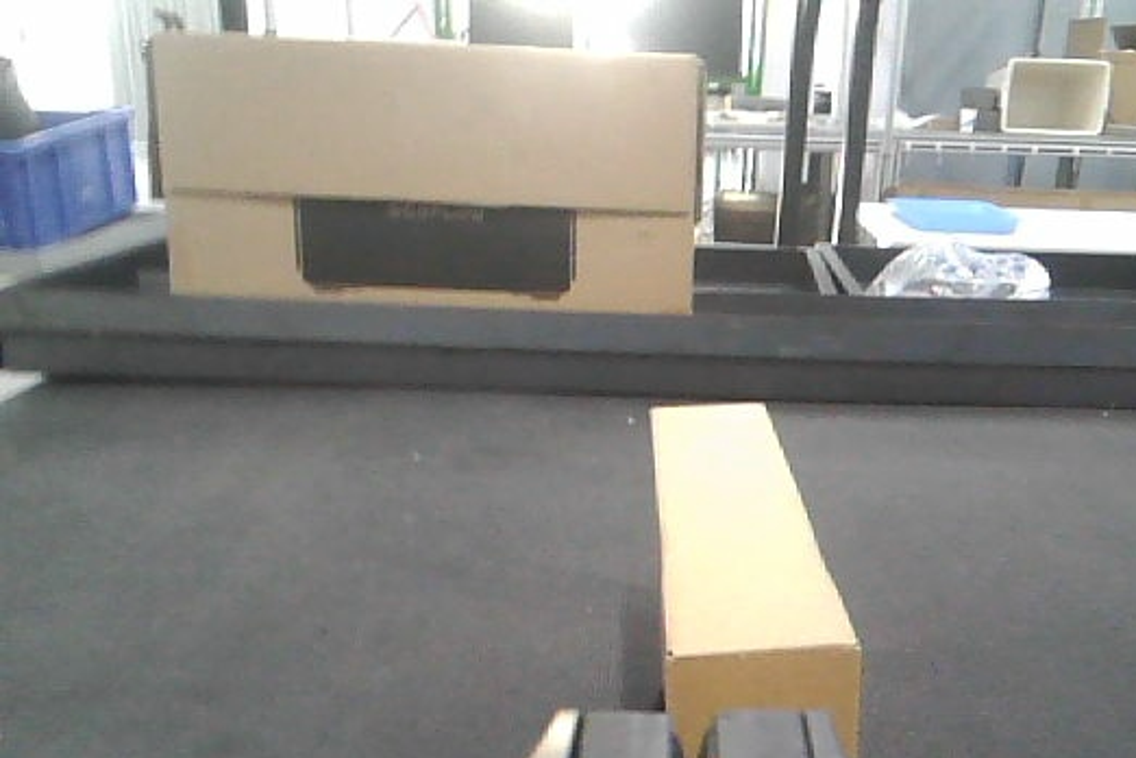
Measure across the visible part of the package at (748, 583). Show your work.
Physical span ≈ 5.5 cm
Endpoints: (661, 588), (833, 580)
Span in the image = √((833 - 661)² + (588 - 580)²) = 172 px
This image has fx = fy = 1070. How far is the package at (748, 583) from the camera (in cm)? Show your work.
Distance from the camera = focal length × physical span / span in the image = 1070 × 5.5 / 172 = 34.2 cm
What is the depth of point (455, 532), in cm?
71.8
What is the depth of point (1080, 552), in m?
0.721
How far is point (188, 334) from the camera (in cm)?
96.4
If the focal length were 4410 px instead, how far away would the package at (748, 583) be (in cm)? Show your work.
Distance from the camera = focal length × physical span / span in the image = 4410 × 5.5 / 172 = 141.0 cm
